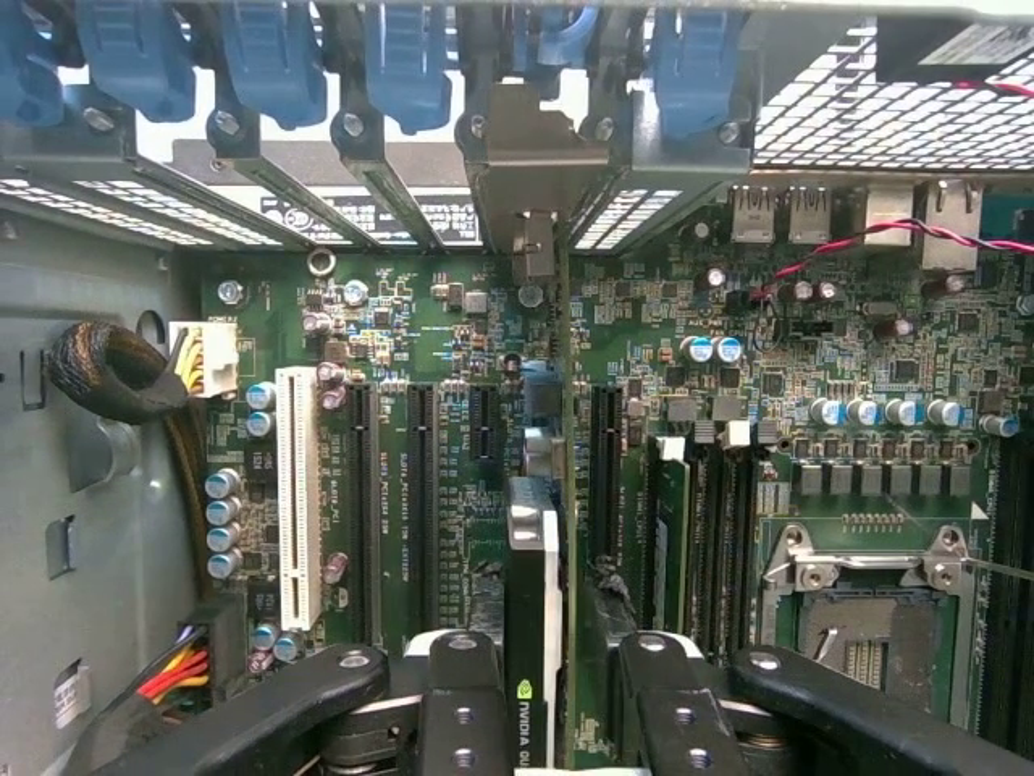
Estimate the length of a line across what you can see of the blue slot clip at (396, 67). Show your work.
Real size ~ 1.1 cm
Edge pixels: (365, 70), (444, 64)
Apparent size = sqrt((444 - 365)**2 + (70 - 64)**2) = 79 px
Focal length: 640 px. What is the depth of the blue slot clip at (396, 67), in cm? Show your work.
Depth = focal length * real size / apparent size = 640 * 1.1 / 79 = 8.9 cm
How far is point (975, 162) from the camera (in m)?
0.171
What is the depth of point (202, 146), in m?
0.109
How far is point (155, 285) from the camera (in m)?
0.198
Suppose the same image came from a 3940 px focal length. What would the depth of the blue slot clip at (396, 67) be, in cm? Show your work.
Depth = focal length * real size / apparent size = 3940 * 1.1 / 79 = 54.9 cm
